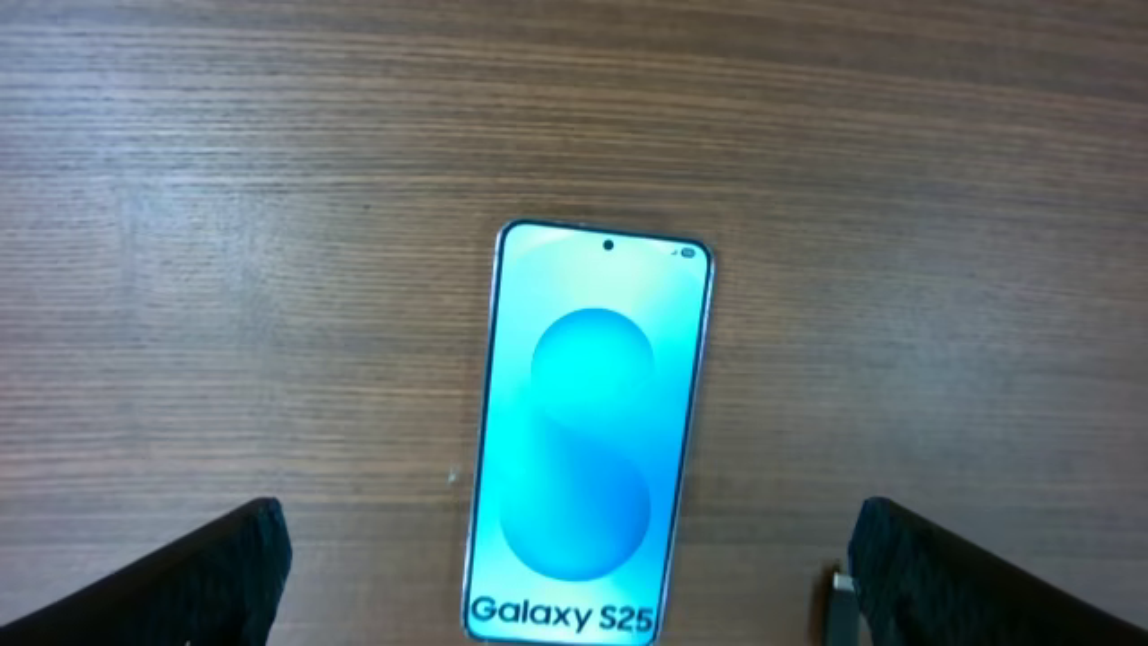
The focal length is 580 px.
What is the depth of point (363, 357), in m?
0.191
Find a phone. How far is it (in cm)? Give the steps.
Location: (600, 293)
Opposite edges: (481, 427), (685, 447)
Size in pixels = √((685 − 481)² + (447 − 427)²) = 205 px
Actual size ≈ 6.8 cm
Distance from the camera = focal length × actual size / size in pixels = 580 × 6.8 / 205 = 19.2 cm
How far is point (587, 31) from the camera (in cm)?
18.5
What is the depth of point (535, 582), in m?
0.197
